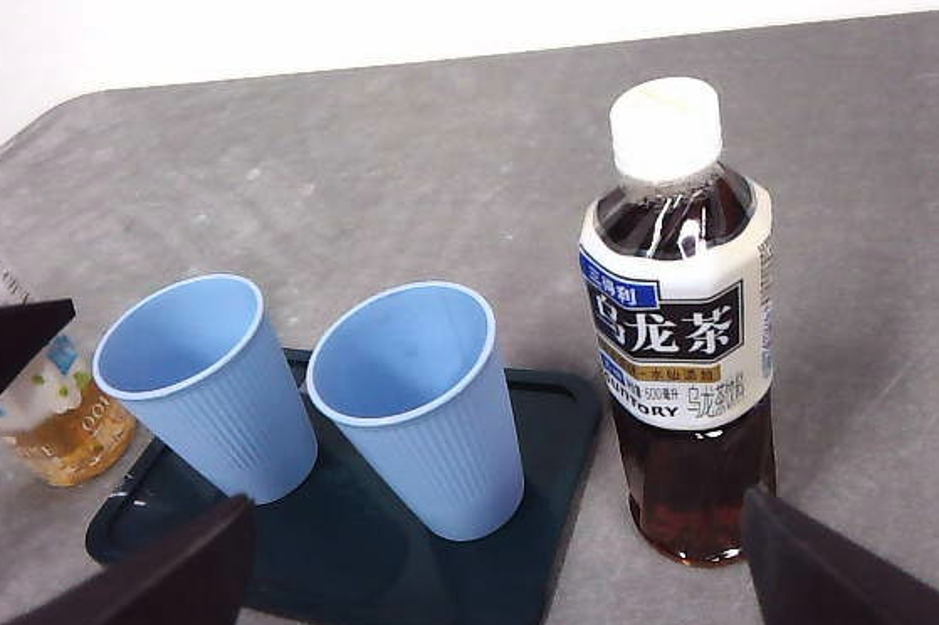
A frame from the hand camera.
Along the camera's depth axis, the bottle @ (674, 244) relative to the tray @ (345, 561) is closer.
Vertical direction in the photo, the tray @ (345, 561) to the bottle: up.
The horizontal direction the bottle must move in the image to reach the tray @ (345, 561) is left.
